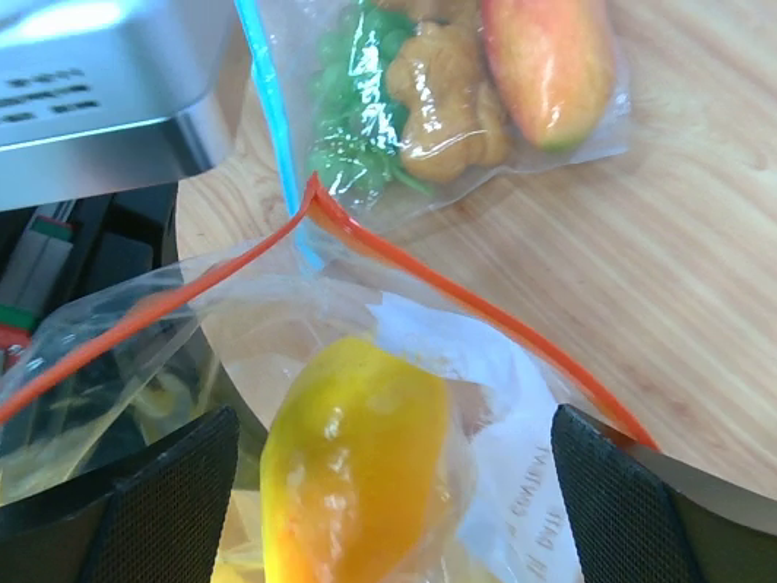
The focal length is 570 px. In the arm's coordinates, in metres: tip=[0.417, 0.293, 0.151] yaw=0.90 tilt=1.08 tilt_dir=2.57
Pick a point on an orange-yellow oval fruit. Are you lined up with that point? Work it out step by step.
Orange-yellow oval fruit: at (349, 466)
Going straight down, the gripper lands at: (409, 430)
Error right in the image ≈ -0.017 m
Error up in the image ≈ -0.011 m
Image right, in the arm's axes = (cos(yaw), sin(yaw)) = (cos(0.90), sin(0.90)) = (0.622, 0.783)
Image up, in the arm's axes = (-sin(yaw), cos(yaw)) = (-0.783, 0.622)
Move = error right × image right + error up × image up = -0.017 × (0.622, 0.783) + (-0.011) × (-0.783, 0.622) = (-0.002, -0.020) m
New position = tip + move = (0.417, 0.293) + (-0.002, -0.020) = (0.415, 0.273) m
Distance to move = √((-0.002)² + (-0.020)²) = 0.02010 m
Lined up (within 0.02 m)? 0.02010 ≥ 0.02, so no
